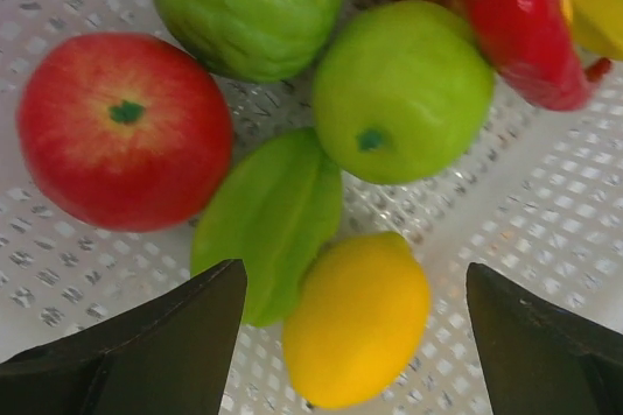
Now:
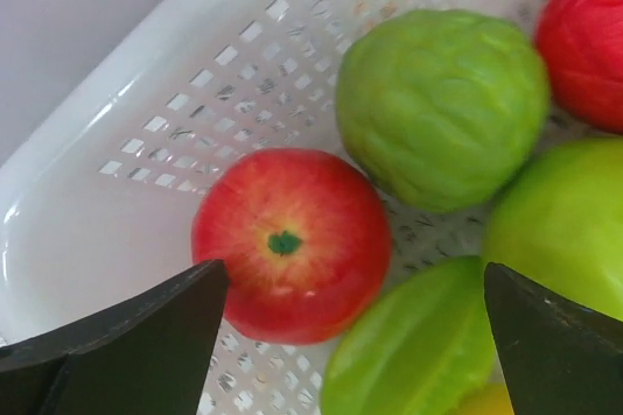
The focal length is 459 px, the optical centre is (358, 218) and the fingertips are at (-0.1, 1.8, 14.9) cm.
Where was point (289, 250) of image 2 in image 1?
[133, 118]
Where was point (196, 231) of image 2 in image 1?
[22, 118]
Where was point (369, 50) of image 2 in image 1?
out of view
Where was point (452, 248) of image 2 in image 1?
[289, 128]
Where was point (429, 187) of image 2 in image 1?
[253, 49]
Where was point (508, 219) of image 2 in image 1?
[327, 74]
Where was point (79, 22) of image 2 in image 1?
out of view
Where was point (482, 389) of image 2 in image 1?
[334, 239]
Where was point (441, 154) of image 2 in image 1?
[258, 13]
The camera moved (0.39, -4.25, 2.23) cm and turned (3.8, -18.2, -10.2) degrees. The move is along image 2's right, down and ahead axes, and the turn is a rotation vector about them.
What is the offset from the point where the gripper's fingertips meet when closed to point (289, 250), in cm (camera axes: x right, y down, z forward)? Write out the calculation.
Same point in image 1: (133, 118)
Lens distortion: small
With the camera's turn undone = (133, 118) rotated by (-3.8, 18.2, 10.2) degrees = (311, 135)
Shift in y = 135 - 250 = -115 px
Pixels from centre = 135 - 218 = -83 px
Depth = (focal length * move down - pixels from centre * move ahead) / shift = (459 * (-4.25) - (-83) * 2.23) / (-115) = (-1950.75 - (-185.09)) / (-115) = -1765.66 / (-115) = 15.4 cm
Right of the camera = (x - centre x) * depth / focal length = (289 - 358) * 15.4 / 459 = -2.3 cm
Down from the camera = (y - centre y) * depth / focal length = (250 - 218) * 15.4 / 459 = 1.1 cm
From the fingertips = (right, down, depth) - fingertips = (-2.3, 1.1, 15.4) - (-0.1, 1.8, 14.9) = (-2.2, -0.7, 0.5) cm
Would the fingertips close on that exact spot? maybe
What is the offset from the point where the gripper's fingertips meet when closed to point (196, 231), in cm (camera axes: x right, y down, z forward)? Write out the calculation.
Same point in image 1: (22, 118)
Lens distortion: small
With the camera's turn undone = (22, 118) rotated by (-3.8, 18.2, 10.2) degrees = (227, 125)
Shift in y = 125 - 231 = -106 px
Pixels from centre = 125 - 218 = -93 px
Depth = (focal length * move down - pixels from centre * move ahead) / shift = (459 * (-4.25) - (-93) * 2.23) / (-106) = (-1950.75 - (-207.39)) / (-106) = -1743.36 / (-106) = 16.4 cm
Right of the camera = (x - centre x) * depth / focal length = (196 - 358) * 16.4 / 459 = -5.8 cm
Down from the camera = (y - centre y) * depth / focal length = (231 - 218) * 16.4 / 459 = 0.5 cm
From the fingertips = (right, down, depth) - fingertips = (-5.8, 0.5, 16.4) - (-0.1, 1.8, 14.9) = (-5.7, -1.3, 1.5) cm
Would the fingertips close on that exact spot? no
